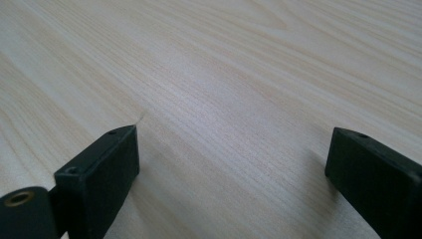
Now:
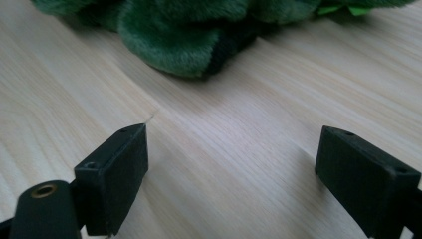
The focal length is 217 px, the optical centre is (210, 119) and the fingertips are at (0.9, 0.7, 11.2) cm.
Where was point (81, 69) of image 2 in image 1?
[50, 62]
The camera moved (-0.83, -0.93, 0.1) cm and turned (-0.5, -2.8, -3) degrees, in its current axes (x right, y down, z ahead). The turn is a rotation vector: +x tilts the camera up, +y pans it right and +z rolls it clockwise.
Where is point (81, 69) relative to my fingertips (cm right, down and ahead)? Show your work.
Same point in image 1: (50, 62)
Lens distortion: small
Corrected for the turn = (50, 62) rotated by (0.5, 2.8, 3) degrees = (69, 54)
Parallax in y = 54 - 69 = -15 px
Pixels from centre = 54 - 119 = -65 px
Depth = (focal length * move down - pixels from centre * move ahead) / parallax = (217 * (-0.93) - (-65) * 0.1) / (-15) = (-201.81 - (-6.5)) / (-15) = -195.31 / (-15) = 13.0 cm
Right of the camera = (x - centre x) * depth / focal length = (81 - 210) * 13.0 / 217 = -7.7 cm
Down from the camera = (y - centre y) * depth / focal length = (69 - 119) * 13.0 / 217 = -3.0 cm
Offset = (right, down, depth) - fingertips = (-7.7, -3.0, 13.0) - (0.9, 0.7, 11.2) = (-8.6, -3.7, 1.8) cm
Between the fingers? no
